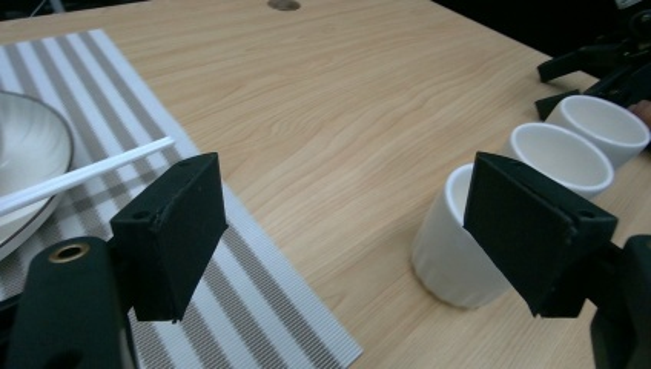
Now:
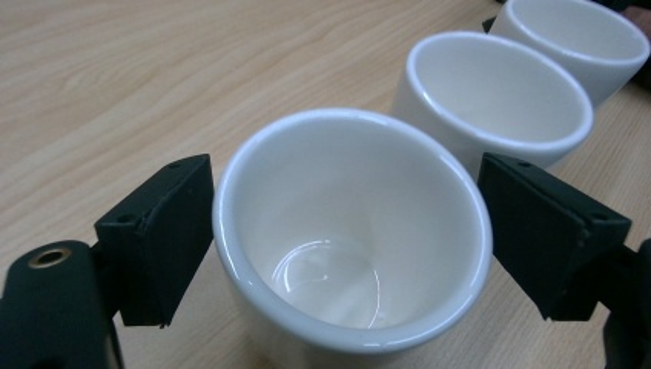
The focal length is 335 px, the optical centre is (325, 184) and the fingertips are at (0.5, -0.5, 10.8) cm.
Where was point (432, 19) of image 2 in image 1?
[497, 94]
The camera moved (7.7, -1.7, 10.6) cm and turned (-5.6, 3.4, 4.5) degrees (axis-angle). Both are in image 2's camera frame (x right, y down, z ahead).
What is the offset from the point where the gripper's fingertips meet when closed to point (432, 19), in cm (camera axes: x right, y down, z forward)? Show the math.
Same point in image 1: (497, 94)
Lens distortion: small
Without the rotation = (497, 94) rotated by (5.6, -3.4, -4.5) degrees = (469, 48)
Parallax in x = 469 - 432 = 37 px
Pixels from centre = 469 - 325 = 144 px
Depth = (focal length * move right - pixels from centre * move ahead) / parallax = (335 * 7.7 - 144 * 10.6) / 37 = (2579.5 - 1526.4) / 37 = 1053.1 / 37 = 28.5 cm
Right of the camera ≈ 9.1 cm
Down from the camera ≈ -14.2 cm
From the fingertips = (right, down, depth) - fingertips = (9.1, -14.2, 28.5) - (0.5, -0.5, 10.8) = (8.6, -13.7, 17.7) cm
Between the fingers? no
